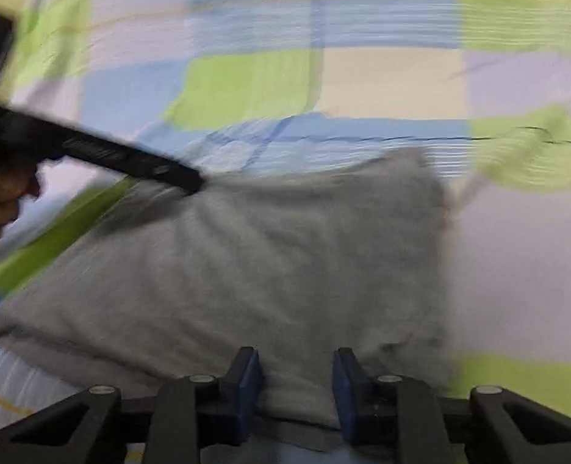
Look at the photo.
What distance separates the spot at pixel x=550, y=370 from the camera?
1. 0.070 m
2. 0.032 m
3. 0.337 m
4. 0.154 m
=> 4
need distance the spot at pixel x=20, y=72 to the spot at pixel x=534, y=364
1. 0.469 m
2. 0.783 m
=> 2
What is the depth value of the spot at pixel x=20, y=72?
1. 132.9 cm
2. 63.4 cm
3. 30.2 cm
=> 2
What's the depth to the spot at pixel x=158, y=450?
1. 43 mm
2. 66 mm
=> 2
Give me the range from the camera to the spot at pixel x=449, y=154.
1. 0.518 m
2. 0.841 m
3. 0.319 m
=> 3
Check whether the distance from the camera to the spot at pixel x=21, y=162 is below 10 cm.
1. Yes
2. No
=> 2
